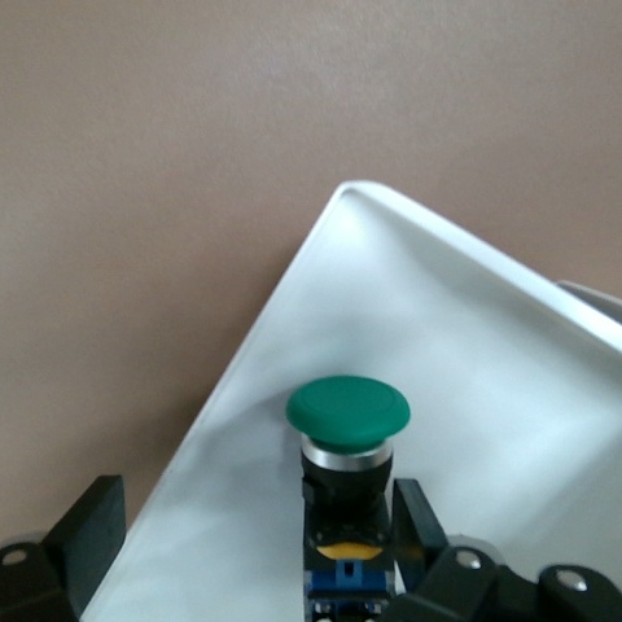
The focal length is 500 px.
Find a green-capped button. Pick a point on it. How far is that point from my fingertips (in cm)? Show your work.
Where the fingertips would meet: pixel (263, 495), depth ≈ 16.4 cm
Green-capped button: pixel (349, 414), depth ≈ 16.4 cm
Ahead = object depth - fingertip depth = 16.4 - 16.4 = 0.0 cm
Right of the fingertips ≈ 2.8 cm
Down from the fingertips ≈ -2.7 cm
Total distance = √(ahead² + right² + down²) = √(0.0² + 2.8² + (-2.7)²) = 3.9 cm
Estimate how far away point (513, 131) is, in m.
0.228
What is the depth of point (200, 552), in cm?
21.2
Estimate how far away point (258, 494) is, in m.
0.205
